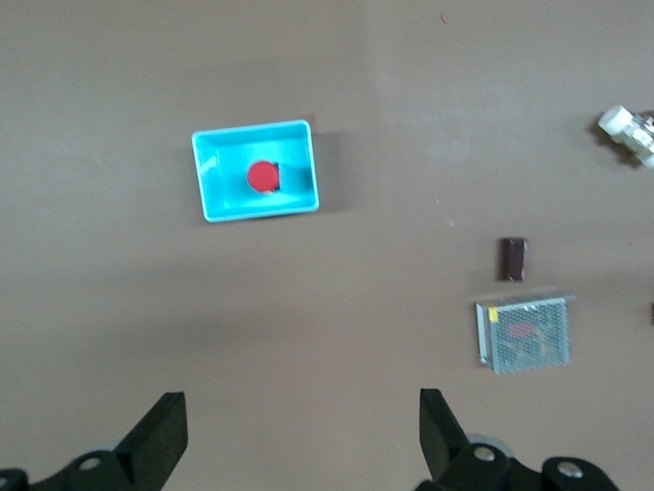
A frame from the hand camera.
### What's the red button at (x=263, y=177)'s width? Report lengths in centimeters. Number only.
3.8

### From this vantage point, how far off is the cyan box at (x=211, y=174)? Report lengths in centimeters. Number only.
51.8

### How far away does the red button at (x=263, y=177) sit from the point where this was shot? Report lengths in centimeters. Number only.
47.9

